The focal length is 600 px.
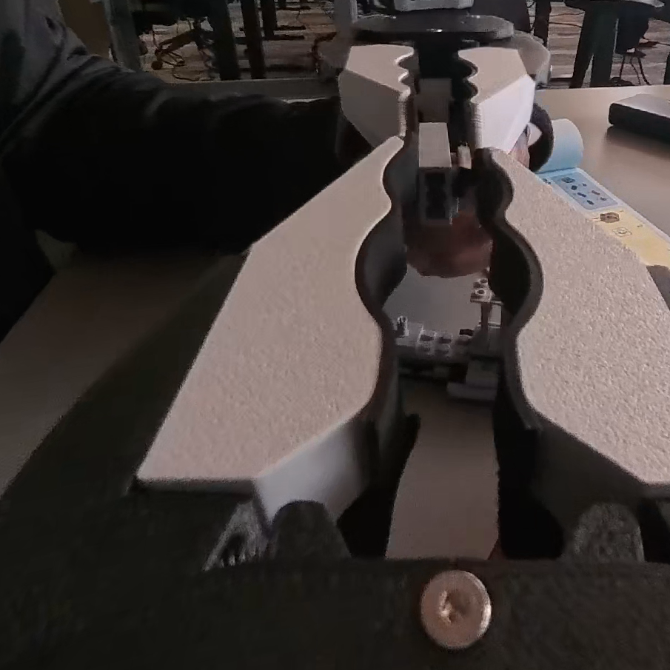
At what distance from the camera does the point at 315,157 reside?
0.345 meters

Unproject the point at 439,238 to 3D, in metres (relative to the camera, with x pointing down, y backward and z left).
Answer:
(-0.045, -0.260, -0.049)

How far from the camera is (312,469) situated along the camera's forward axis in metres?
0.073

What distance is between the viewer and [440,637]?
0.191ft

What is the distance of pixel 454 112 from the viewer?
229 mm

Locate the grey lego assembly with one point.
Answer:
[449, 351]

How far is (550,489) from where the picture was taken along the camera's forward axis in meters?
0.075

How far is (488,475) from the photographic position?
23.8 cm

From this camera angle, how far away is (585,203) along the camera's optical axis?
1.270 ft

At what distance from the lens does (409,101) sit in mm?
161

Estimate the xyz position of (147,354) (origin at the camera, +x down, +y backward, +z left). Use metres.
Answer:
(0.001, -0.087, 0.023)
